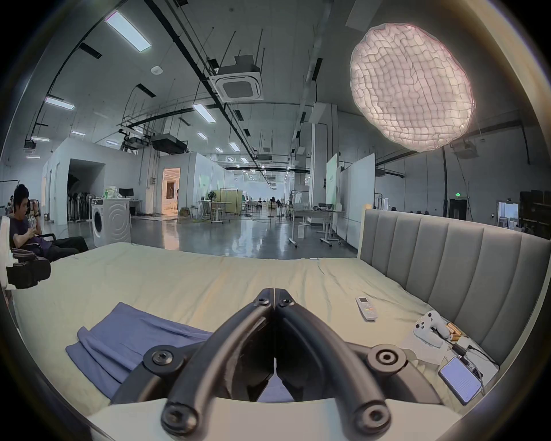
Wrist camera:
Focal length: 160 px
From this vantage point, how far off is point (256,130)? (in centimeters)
722.2 cm
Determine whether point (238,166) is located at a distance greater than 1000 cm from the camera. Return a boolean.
False
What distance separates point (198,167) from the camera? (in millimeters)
6573 mm
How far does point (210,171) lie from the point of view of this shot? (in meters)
7.428 m
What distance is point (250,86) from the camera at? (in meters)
2.612 m
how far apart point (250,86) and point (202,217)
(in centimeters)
494.9 cm
